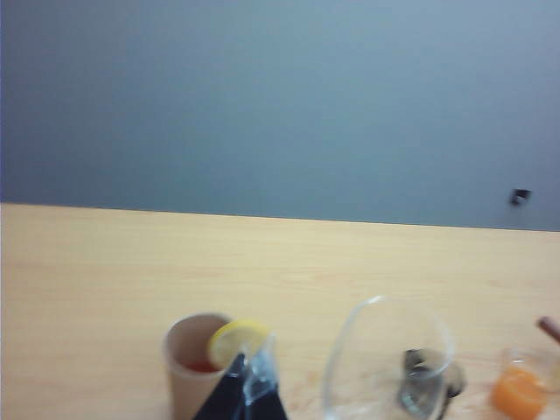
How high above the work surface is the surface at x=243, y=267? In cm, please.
0.0 centimeters
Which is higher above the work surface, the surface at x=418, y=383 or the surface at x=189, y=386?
The surface at x=189, y=386
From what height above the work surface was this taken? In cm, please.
37.1 centimeters
